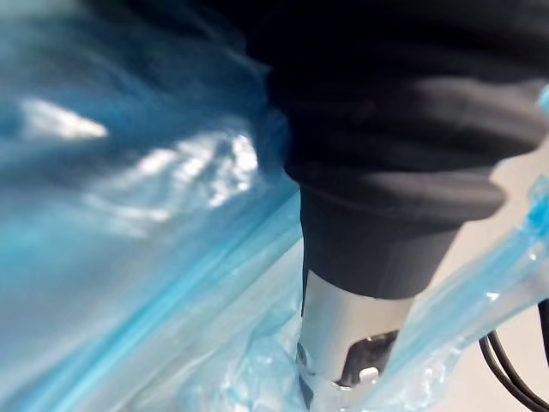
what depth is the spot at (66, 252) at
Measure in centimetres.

9.1cm.

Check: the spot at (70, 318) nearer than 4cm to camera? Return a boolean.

False

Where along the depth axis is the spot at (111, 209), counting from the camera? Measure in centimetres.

9.6cm.

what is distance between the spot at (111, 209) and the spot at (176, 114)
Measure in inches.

1.8in.

